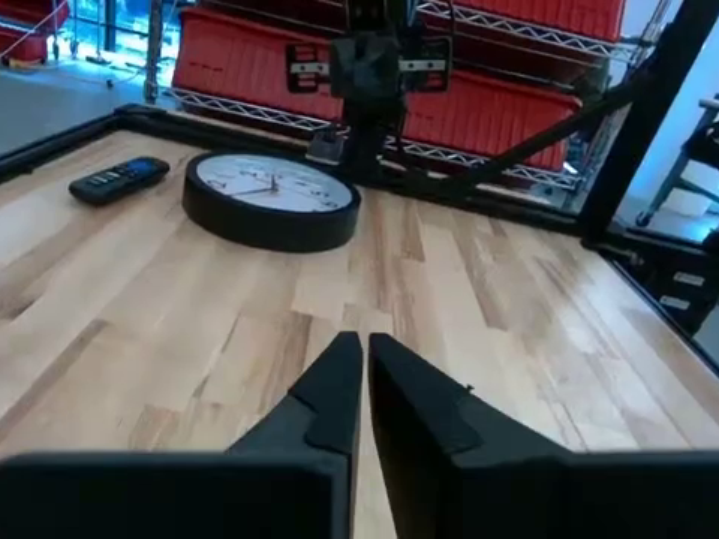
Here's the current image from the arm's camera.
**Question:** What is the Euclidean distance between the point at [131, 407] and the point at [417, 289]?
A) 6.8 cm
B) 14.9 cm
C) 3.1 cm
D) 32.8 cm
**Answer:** D

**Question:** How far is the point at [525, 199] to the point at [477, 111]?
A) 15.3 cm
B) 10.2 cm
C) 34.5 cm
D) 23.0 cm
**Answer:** D

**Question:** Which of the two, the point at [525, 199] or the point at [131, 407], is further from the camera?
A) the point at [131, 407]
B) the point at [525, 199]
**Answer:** B

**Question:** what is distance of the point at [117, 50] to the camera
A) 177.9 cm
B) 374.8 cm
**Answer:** B

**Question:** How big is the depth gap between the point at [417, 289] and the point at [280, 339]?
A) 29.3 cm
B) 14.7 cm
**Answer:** B

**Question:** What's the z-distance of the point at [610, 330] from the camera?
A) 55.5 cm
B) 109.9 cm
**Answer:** A

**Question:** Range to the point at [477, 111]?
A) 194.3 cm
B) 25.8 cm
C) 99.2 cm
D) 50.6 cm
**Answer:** C

